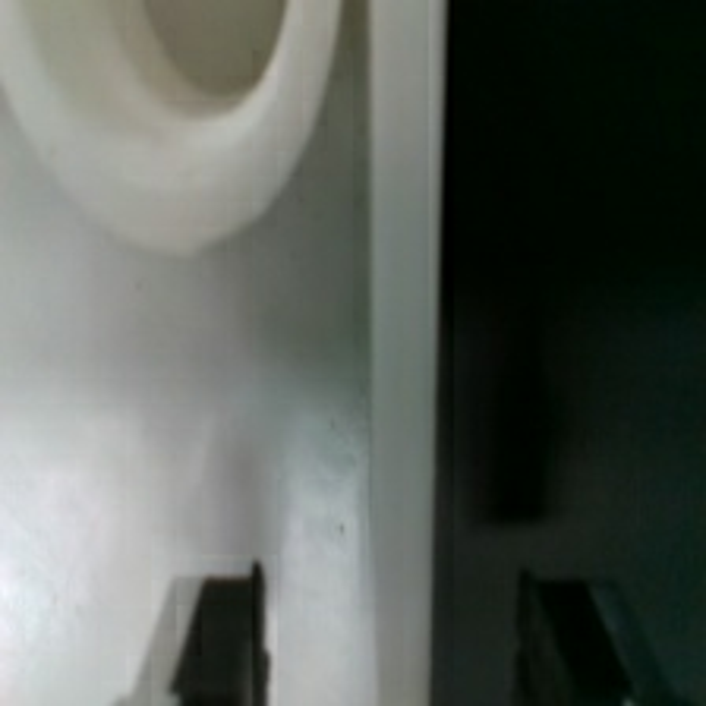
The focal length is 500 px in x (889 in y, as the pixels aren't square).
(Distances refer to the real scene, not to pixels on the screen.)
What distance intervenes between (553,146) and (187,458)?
68mm

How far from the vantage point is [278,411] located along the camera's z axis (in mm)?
86

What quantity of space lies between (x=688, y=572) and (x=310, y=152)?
0.283 ft

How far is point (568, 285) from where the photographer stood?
0.084 m

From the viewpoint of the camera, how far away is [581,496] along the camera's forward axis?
0.306 feet

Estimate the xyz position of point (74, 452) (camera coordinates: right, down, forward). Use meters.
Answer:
(-0.050, 0.010, 0.088)

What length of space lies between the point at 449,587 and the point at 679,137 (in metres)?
0.055

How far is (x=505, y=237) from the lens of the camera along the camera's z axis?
8.2 cm

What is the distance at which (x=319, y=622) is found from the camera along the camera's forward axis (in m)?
0.097

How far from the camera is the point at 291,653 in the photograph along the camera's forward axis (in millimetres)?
99

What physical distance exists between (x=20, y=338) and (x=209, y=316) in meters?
0.031

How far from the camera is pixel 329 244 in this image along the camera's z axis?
8.1 centimetres

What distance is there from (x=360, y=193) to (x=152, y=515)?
0.164ft

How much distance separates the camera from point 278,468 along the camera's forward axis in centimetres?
8.9

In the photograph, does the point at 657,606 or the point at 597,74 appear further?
the point at 657,606

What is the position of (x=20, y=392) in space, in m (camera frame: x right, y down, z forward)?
(-0.057, 0.004, 0.085)

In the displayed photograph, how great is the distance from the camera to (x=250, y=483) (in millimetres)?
89

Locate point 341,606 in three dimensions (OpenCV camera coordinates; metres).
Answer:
(-0.003, 0.028, 0.096)

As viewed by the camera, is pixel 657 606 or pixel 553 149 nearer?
pixel 553 149

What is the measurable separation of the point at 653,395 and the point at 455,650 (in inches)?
1.72
